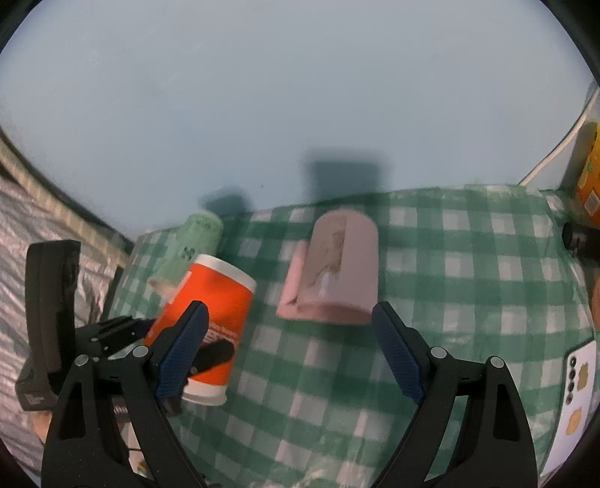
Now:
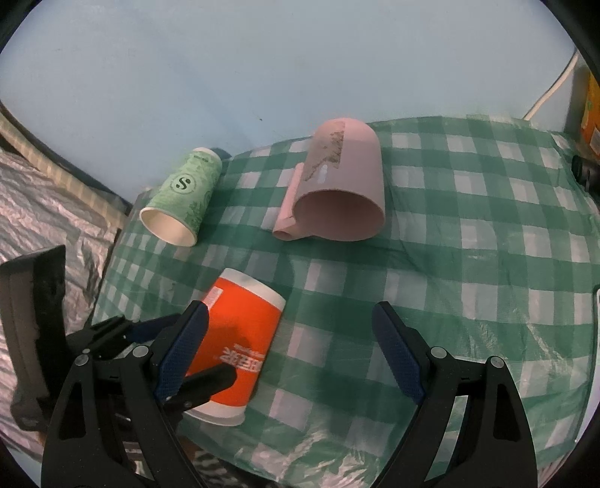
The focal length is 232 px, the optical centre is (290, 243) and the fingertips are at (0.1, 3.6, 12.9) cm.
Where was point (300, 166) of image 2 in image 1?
[302, 245]
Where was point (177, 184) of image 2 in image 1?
[182, 253]
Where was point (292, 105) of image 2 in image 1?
[294, 177]
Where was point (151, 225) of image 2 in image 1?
[157, 287]
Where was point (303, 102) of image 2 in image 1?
[305, 175]
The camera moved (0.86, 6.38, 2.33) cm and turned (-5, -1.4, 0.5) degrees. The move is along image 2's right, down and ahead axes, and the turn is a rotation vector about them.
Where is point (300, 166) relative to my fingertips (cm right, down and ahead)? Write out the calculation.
Same point in image 1: (302, 245)
Lens distortion: small
With the camera's turn undone = (302, 245) rotated by (5, 1.4, -0.5) degrees = (308, 225)
Shift in y = 225 − 166 = 59 px
Pixels from centre = 225 − 243 = -18 px
Depth = (focal length × move down − pixels from centre × move ahead) / shift = (232 × 6.38 − (-18) × 2.33) / 59 = (1480.16 − (-41.94)) / 59 = 1522.1 / 59 = 25.8 cm
Right of the camera ≈ 1.2 cm
Down from the camera ≈ -9.0 cm
From the fingertips = (right, down, depth) − fingertips = (1.2, -9.0, 25.8) − (0.1, 3.6, 12.9) = (1.1, -12.6, 12.9) cm
If I closed now, would that point be between the fingertips? no
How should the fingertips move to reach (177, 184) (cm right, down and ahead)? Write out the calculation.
Same point in image 1: (182, 253)
Lens distortion: too large to triangulate
Estimated depth ≈ 25.7 cm
Right of the camera ≈ -14.1 cm
Down from the camera ≈ -7.4 cm
From the fingertips = (right, down, depth) − fingertips = (-14.1, -7.4, 25.7) − (0.1, 3.6, 12.9) = (-14.2, -11.0, 12.8) cm
If I closed now, would that point be between the fingertips? no
